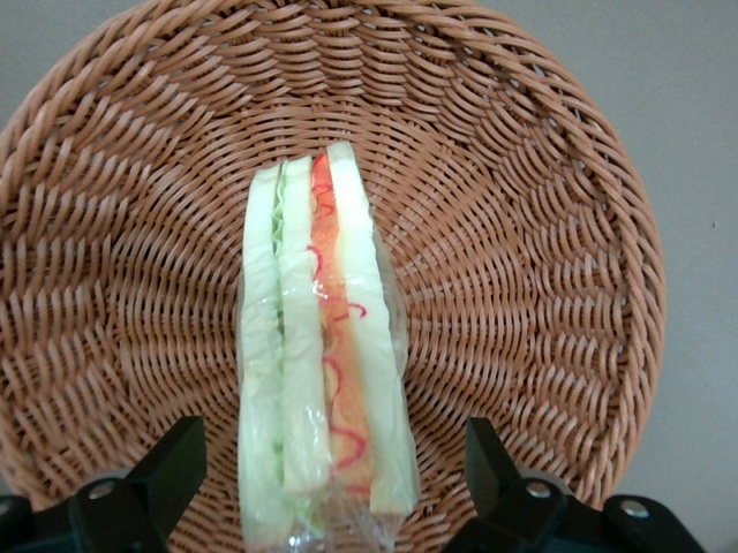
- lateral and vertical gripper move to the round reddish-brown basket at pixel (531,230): Right 9.1 cm; up 6.7 cm.
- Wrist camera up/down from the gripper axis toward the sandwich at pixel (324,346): Up.
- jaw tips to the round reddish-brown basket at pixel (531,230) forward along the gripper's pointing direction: 7.0 cm.
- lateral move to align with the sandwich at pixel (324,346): Left 0.2 cm.
